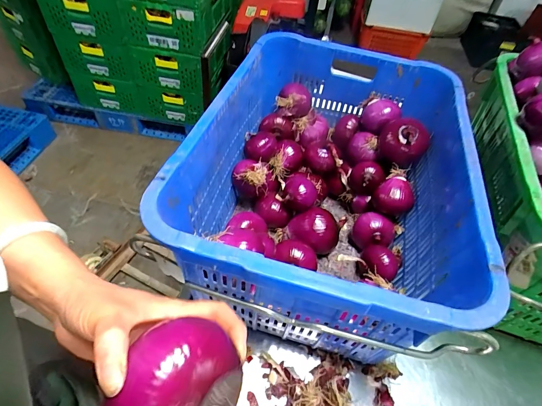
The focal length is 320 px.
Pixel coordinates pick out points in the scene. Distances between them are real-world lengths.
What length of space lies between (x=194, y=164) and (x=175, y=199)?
2.23 inches

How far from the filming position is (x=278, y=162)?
2.312 feet

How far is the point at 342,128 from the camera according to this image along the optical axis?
0.768 metres

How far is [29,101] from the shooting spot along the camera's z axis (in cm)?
182.0

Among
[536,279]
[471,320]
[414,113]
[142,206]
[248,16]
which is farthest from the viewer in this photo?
[248,16]

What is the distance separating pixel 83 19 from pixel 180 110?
1.791ft

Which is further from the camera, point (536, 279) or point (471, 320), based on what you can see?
point (536, 279)

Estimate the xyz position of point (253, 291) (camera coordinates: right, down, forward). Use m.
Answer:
(-0.023, 0.121, 0.442)

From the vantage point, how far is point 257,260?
1.139ft

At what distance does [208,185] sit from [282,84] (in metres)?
0.351

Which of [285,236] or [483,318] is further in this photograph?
[285,236]

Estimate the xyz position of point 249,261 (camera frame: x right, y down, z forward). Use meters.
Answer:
(-0.022, 0.062, 0.346)

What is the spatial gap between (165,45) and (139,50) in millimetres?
135

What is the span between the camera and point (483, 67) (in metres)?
0.772

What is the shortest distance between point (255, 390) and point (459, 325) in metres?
0.345

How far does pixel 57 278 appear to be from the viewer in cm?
26.4

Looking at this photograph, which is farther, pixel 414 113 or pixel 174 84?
pixel 174 84

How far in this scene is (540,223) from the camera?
43.1cm

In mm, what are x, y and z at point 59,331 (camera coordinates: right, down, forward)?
(-169, 103, 259)

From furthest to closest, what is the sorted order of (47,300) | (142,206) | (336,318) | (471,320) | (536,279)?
(536,279) → (336,318) → (142,206) → (471,320) → (47,300)

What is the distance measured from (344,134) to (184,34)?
0.993 m

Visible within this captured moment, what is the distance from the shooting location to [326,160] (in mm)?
723

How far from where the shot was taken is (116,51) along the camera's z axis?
1498 mm
